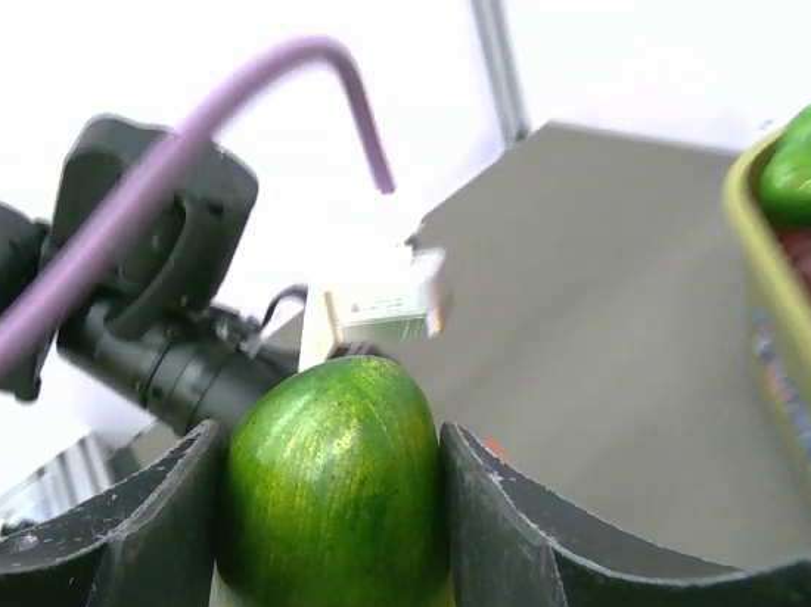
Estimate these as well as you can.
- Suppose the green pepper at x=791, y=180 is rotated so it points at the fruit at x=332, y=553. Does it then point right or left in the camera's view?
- Left
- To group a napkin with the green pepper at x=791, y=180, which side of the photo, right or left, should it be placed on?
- Right
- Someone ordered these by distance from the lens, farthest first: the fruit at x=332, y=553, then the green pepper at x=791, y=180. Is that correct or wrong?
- Wrong
